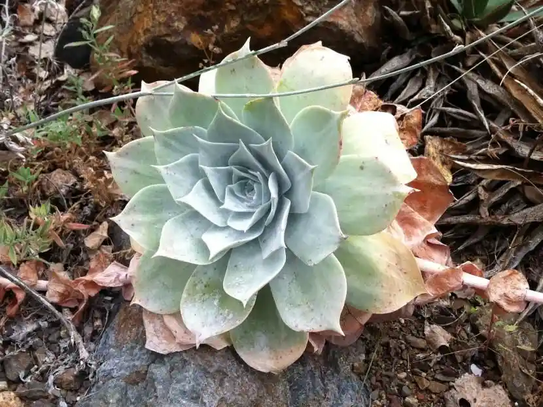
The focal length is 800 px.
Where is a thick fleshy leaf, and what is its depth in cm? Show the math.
Location: (364, 194)
Opposite edges: (338, 164), (389, 224)
Apparent size = √((389 - 338)² + (224 - 164)²) = 79 px
True size ≈ 6.7 cm
Depth = focal length · true size / apparent size = 800 · 6.7 / 79 = 67.8 cm
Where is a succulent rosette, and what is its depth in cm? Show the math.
Location: (265, 205)
Opposite edges: (208, 72), (318, 331)
Apparent size = √((318 - 208)² + (331 - 72)²) = 281 px
True size ≈ 25.0 cm
Depth = focal length · true size / apparent size = 800 · 25.0 / 281 = 71.2 cm
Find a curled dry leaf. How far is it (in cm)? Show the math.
Location: (441, 152)
Opposite edges: (435, 135), (452, 180)
Apparent size = √((452 - 435)² + (180 - 135)²) = 48 px
True size ≈ 5.4 cm
Depth = focal length · true size / apparent size = 800 · 5.4 / 48 = 90.0 cm
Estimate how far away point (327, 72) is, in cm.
72.6
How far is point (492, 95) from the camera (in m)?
0.93
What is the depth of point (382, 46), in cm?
100.8
